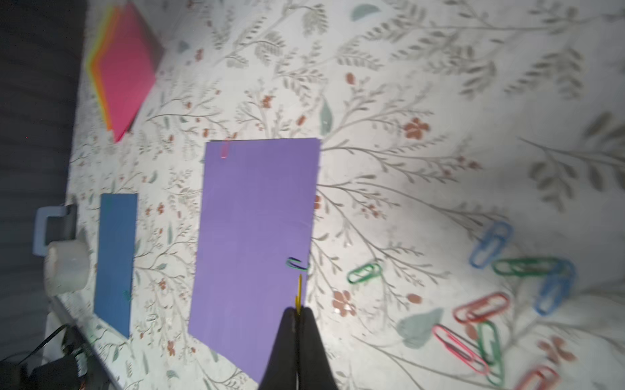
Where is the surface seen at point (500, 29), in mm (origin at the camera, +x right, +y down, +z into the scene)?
(107, -89, 134)

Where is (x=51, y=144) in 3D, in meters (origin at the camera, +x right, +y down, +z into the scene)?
(-0.664, -0.120, 0.536)

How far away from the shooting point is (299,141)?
0.649 ft

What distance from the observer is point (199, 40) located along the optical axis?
28.2cm

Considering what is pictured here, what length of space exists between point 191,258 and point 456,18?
318mm

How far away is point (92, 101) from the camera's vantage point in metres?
0.472

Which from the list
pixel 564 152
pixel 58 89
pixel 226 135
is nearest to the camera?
pixel 564 152

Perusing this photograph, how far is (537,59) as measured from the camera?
12.6 centimetres

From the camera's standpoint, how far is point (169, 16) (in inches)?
12.69

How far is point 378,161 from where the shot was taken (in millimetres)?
164

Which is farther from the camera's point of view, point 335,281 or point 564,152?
point 335,281

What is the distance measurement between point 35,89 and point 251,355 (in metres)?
0.770

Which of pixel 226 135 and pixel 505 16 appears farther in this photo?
pixel 226 135

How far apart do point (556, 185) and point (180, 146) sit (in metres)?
0.348

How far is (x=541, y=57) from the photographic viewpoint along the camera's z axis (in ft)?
0.411

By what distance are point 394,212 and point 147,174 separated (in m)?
0.356

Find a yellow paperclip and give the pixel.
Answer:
(298,296)

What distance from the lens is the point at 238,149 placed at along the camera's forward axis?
23.5cm
